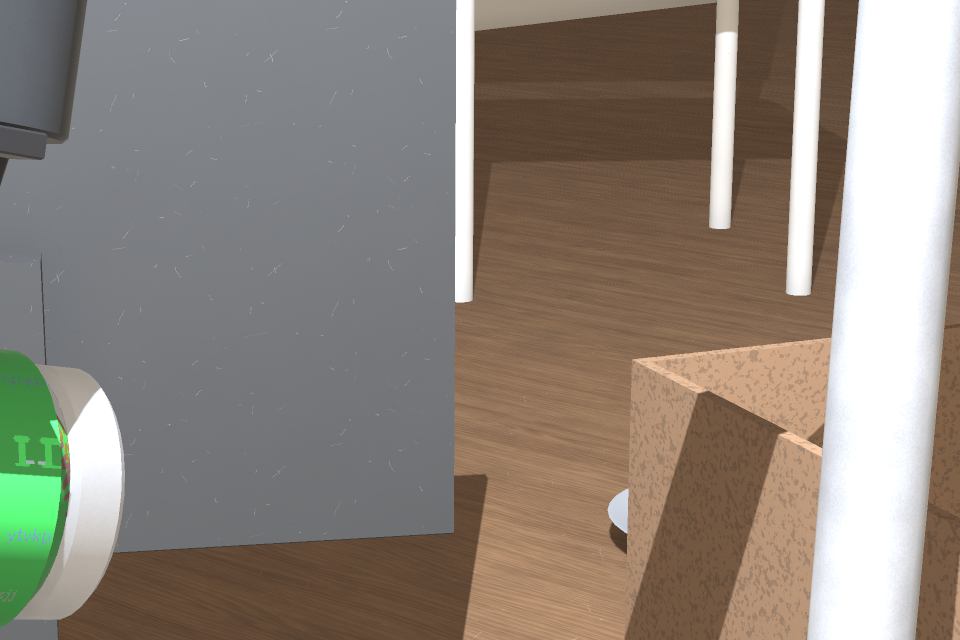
From this vantage point, how far off is the point at column 870, row 100? Roughly is fine. Answer: roughly 73 cm
what is distance between the point at column 49, row 178 and the point at column 805, row 550
Roughly is fine. Answer: roughly 44 cm
Distance from the point at column 332, row 546 to the point at column 207, row 499? Roughly is fine. Answer: roughly 32 cm
Could you estimate how far the point at column 49, row 178 is from the camera? Roughly is fine. Answer: roughly 107 cm
